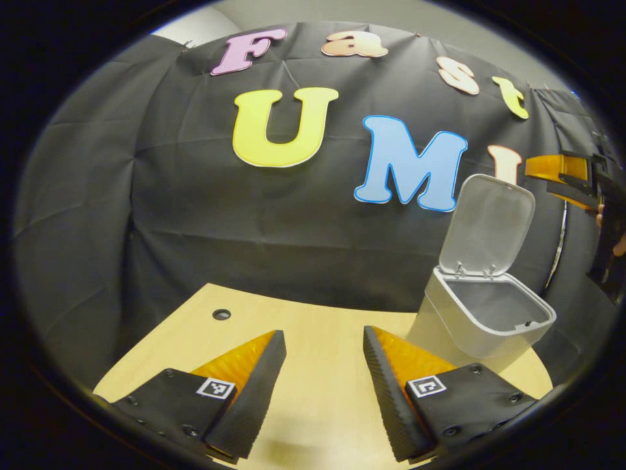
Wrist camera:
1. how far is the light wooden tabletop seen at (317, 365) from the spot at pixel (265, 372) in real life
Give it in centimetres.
40.6 centimetres
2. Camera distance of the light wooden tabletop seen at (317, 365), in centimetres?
40.0 centimetres
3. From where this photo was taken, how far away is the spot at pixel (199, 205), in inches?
26.5 inches
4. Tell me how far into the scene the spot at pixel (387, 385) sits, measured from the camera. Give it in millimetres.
69 millimetres
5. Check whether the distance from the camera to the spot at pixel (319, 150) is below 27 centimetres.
no
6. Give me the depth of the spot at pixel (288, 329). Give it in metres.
0.528 metres
